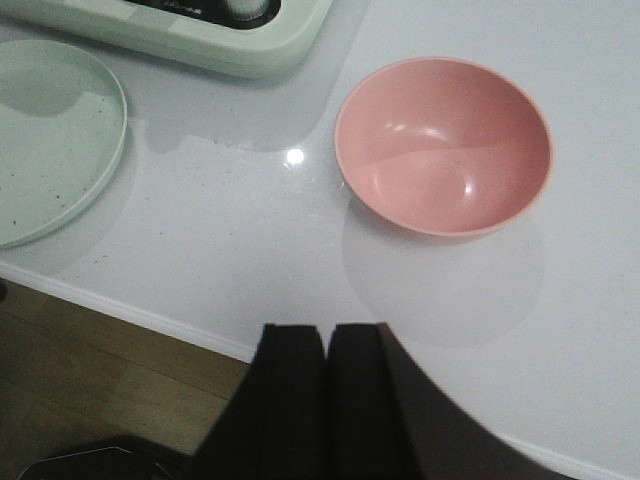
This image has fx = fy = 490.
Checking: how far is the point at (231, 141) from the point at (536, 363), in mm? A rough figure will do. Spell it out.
Two hundred sixty millimetres
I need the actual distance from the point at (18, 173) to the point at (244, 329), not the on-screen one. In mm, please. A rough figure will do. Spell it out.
Two hundred seven millimetres
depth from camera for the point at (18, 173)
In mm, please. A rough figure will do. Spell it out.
Three hundred sixty-three millimetres
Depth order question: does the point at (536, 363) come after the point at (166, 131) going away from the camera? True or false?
False
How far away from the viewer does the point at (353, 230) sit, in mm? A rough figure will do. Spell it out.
Three hundred forty-four millimetres
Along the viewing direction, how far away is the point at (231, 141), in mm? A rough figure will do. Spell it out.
Three hundred seventy-eight millimetres
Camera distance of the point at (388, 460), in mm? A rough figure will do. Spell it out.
Seventy-three millimetres
